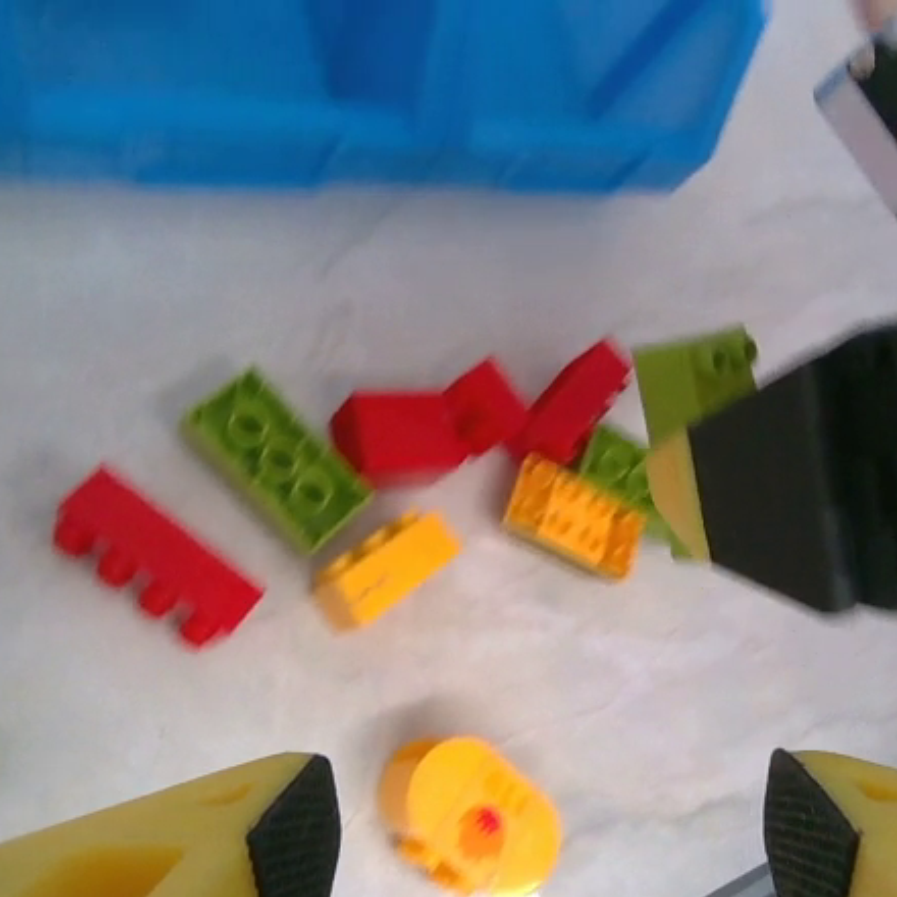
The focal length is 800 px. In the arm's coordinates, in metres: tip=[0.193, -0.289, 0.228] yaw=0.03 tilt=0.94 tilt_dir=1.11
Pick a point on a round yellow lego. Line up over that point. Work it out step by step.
Round yellow lego: at (471, 818)
Going straight down, the gripper lands at: (203, 782)
Error right in the image ≈ 0.083 m
Error up in the image ≈ -0.011 m
Image right, in the arm's axes = (cos(yaw), sin(yaw)) = (cos(0.03), sin(0.03)) = (1.000, 0.030)
Image up, in the arm's axes = (-sin(yaw), cos(yaw)) = (-0.030, 1.000)
Move = error right × image right + error up × image up = 0.083 × (1.000, 0.030) + (-0.011) × (-0.030, 1.000) = (0.083, -0.009) m
New position = tip + move = (0.193, -0.289) + (0.083, -0.009) = (0.276, -0.298) m
Distance to move = √(0.083² + (-0.009)²) = 0.083 m
Lined up to begin with (within 0.02 m)? 0.083 ≥ 0.02, so no
